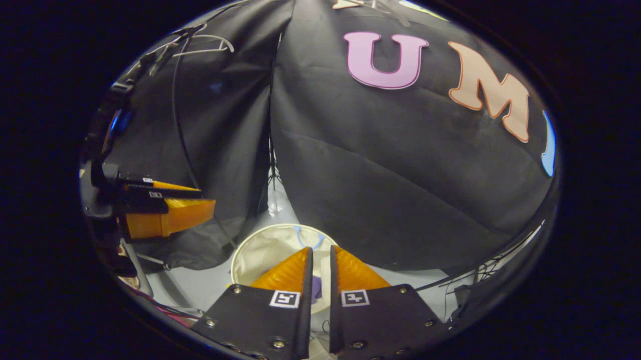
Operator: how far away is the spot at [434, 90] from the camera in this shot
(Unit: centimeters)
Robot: 30 centimeters
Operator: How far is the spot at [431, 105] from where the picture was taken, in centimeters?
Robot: 33 centimeters
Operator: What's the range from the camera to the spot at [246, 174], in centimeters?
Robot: 77 centimeters
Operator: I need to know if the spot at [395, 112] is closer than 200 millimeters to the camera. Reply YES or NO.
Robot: NO
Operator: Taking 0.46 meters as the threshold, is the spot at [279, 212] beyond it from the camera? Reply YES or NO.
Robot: YES
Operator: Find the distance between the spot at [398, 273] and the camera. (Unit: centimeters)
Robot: 79 centimeters
